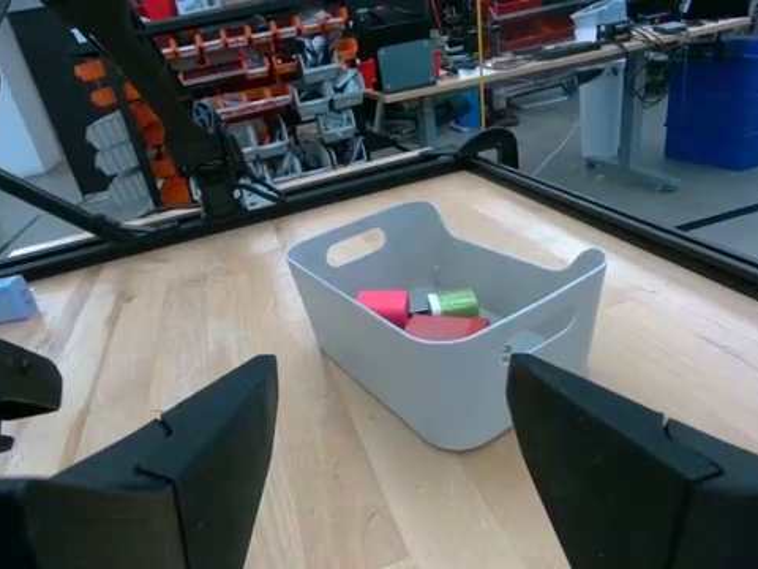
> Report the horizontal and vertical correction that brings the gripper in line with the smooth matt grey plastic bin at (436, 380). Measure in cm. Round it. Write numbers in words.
right four centimetres / down eight centimetres
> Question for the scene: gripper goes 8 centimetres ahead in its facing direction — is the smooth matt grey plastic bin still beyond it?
yes
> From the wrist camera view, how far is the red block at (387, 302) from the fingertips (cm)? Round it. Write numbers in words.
twenty-eight centimetres
